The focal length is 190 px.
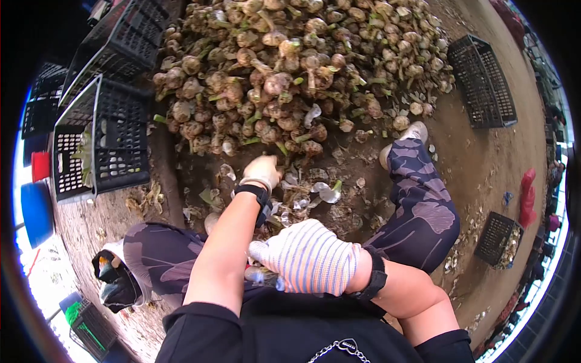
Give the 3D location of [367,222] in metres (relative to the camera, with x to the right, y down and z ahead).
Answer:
(0.246, 0.114, 0.603)

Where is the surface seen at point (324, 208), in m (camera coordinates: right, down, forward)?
(0.087, 0.062, 0.580)

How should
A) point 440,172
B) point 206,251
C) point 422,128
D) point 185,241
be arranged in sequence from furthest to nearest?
point 440,172
point 422,128
point 185,241
point 206,251

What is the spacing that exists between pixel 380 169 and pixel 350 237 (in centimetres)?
25.4

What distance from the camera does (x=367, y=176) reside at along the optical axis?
57.8 centimetres

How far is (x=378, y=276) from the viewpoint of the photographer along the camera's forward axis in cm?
17.4

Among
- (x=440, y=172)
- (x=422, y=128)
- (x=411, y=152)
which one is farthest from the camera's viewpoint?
(x=440, y=172)

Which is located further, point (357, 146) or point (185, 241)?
point (357, 146)

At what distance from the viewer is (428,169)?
0.335 metres

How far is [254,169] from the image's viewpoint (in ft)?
1.307

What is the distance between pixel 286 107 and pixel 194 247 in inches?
15.02

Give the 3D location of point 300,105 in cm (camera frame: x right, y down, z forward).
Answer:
(0.9, -22.0, 45.6)

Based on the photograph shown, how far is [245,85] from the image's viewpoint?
0.419 m

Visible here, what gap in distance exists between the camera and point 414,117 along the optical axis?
57.6 cm

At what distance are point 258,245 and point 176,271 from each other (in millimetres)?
194

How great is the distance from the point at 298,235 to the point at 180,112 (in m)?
0.444

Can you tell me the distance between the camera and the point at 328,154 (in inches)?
22.01

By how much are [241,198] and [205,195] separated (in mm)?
288

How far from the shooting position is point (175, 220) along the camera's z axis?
0.484 m

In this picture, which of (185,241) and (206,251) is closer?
(206,251)

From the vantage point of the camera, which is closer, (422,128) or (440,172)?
(422,128)

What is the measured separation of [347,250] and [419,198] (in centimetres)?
19.4

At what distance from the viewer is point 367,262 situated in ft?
0.620
